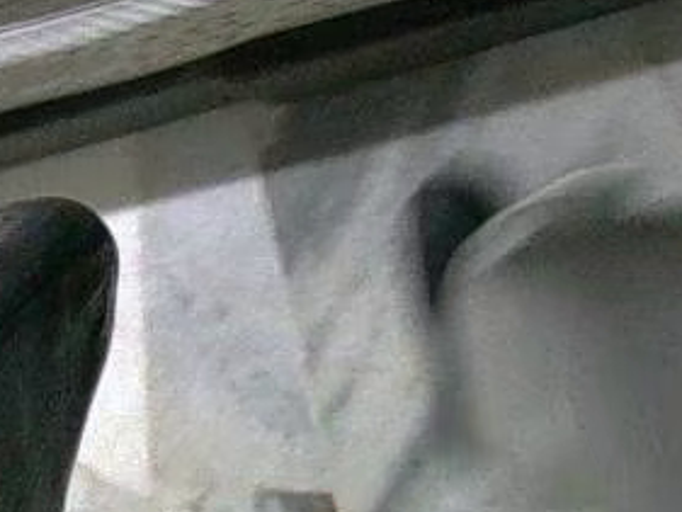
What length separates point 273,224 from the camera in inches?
25.49

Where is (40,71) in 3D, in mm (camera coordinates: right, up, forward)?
(-87, 53, 281)

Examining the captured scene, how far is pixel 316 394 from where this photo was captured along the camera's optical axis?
2.170 feet

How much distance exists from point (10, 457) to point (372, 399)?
586 millimetres

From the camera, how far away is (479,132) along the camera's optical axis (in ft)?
2.069

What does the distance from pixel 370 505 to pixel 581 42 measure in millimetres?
334

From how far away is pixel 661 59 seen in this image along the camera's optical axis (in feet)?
2.029

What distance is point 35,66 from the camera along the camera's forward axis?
10.94 inches

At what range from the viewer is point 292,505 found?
2.211 feet

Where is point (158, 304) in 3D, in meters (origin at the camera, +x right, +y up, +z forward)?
(-0.121, -0.032, 0.659)

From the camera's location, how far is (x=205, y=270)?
0.654 metres

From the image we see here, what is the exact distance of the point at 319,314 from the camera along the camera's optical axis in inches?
25.78

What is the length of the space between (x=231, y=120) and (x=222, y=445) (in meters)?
0.219

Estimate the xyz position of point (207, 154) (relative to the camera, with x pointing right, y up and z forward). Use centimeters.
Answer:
(-8.8, 6.7, 64.3)

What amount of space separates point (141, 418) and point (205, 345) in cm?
6.7

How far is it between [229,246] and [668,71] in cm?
30.7

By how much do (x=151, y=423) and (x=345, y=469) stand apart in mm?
135

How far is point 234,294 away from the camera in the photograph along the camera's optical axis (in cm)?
65.6
